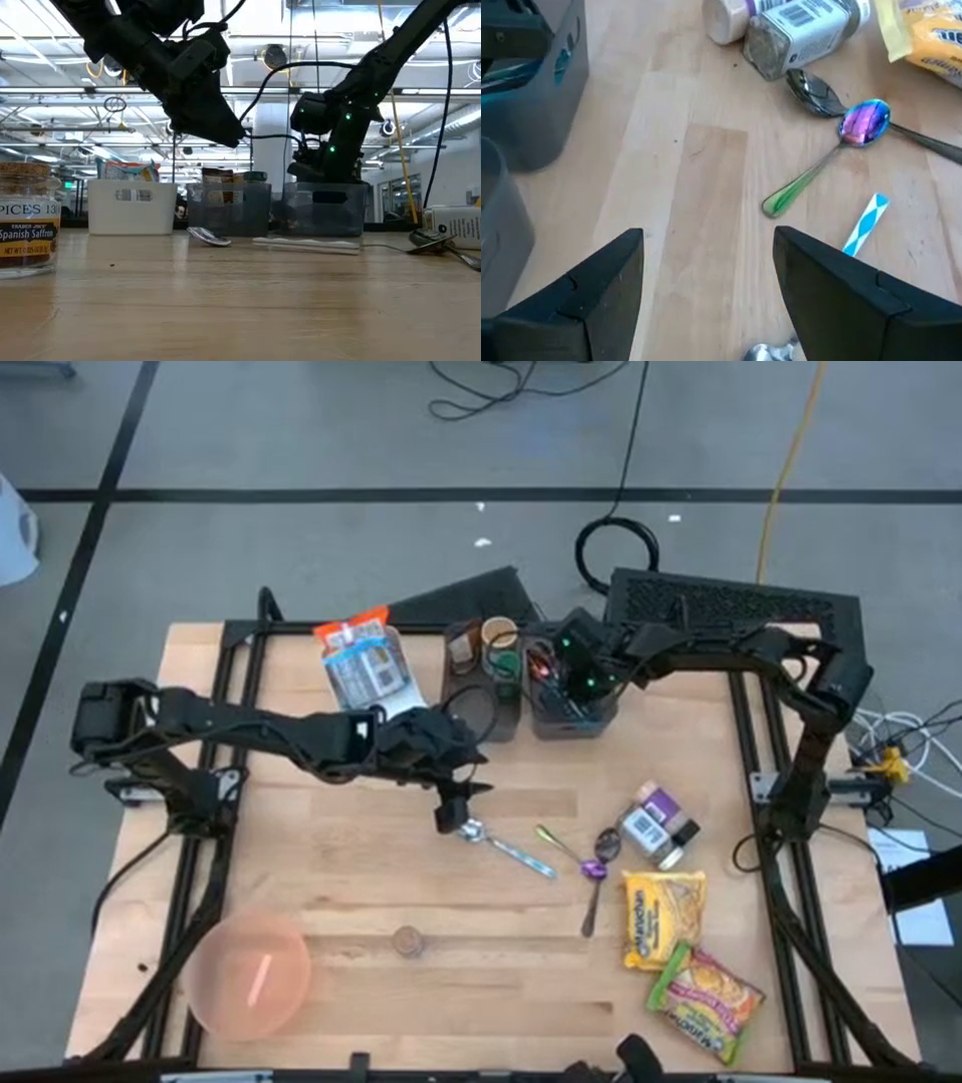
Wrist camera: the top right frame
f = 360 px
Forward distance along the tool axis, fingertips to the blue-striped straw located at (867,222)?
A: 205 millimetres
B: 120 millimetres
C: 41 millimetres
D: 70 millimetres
B
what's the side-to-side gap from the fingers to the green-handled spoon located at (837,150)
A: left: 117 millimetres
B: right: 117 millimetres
B
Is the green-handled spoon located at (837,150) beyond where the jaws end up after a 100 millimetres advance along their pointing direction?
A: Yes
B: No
A
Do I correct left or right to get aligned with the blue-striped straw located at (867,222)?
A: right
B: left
A
